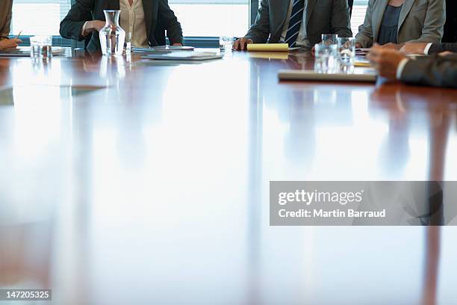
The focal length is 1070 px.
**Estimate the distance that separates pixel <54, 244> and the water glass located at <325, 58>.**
Roughly 196 centimetres

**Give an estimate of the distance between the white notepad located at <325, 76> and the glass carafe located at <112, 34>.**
Roughly 172 centimetres

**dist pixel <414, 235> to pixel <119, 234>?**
Roughly 53 centimetres

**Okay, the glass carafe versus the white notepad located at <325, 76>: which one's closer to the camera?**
The white notepad

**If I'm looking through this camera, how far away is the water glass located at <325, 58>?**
Roughly 367 centimetres

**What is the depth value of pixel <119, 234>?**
Roughly 192 centimetres

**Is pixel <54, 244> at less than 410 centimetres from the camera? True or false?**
True

